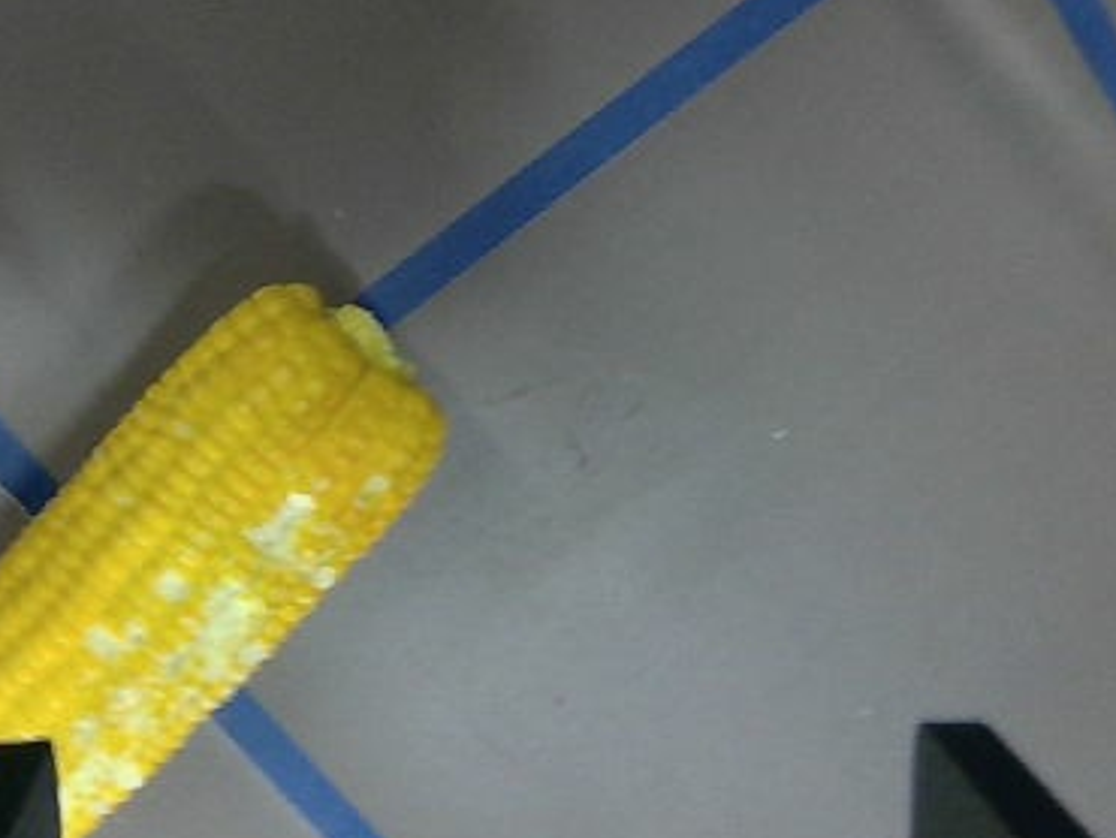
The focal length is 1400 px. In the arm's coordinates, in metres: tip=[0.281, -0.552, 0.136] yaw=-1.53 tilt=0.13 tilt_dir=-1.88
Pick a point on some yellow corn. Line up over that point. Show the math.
Yellow corn: pixel (269, 459)
Where the gripper would land: (373, 493)
Error right in the image ≈ -0.019 m
Error up in the image ≈ 0.008 m
Image right, in the arm's axes = (cos(yaw), sin(yaw)) = (cos(-1.53), sin(-1.53)) = (0.041, -0.999)
Image up, in the arm's axes = (-sin(yaw), cos(yaw)) = (0.999, 0.041)
Move = error right × image right + error up × image up = -0.019 × (0.041, -0.999) + 0.008 × (0.999, 0.041) = (0.007, 0.019) m
Target = tip + move = (0.281, -0.552) + (0.007, 0.019) = (0.288, -0.533) m
Length of the move = √(0.007² + 0.019²) = 0.02025 m
Lined up before the move (within 0.02 m)? 0.02025 ≥ 0.02, so no
